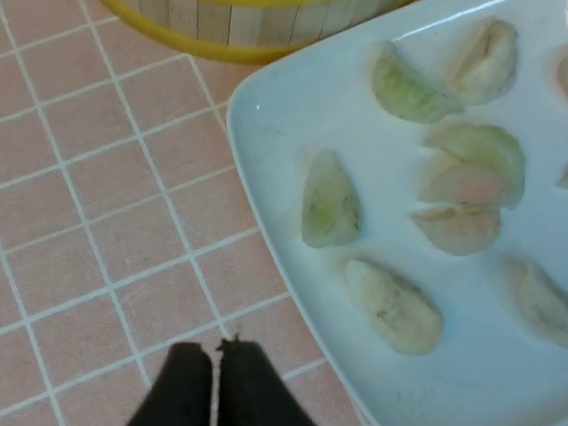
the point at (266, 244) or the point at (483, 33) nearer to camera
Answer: Of the point at (266, 244) and the point at (483, 33), the one in front from the camera's view is the point at (266, 244).
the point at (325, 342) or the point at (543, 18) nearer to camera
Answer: Of the point at (325, 342) and the point at (543, 18), the one in front from the camera's view is the point at (325, 342).
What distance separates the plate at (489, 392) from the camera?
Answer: The plate at (489, 392) is at a depth of 39.2 centimetres.
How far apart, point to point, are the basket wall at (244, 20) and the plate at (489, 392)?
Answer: The direct distance between the basket wall at (244, 20) and the plate at (489, 392) works out to 23.3 centimetres.
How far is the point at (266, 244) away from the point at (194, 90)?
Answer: A string stretched from the point at (266, 244) to the point at (194, 90) would measure 11.0 centimetres.
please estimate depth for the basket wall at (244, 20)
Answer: The distance between the lens and the basket wall at (244, 20) is 40.5 centimetres.
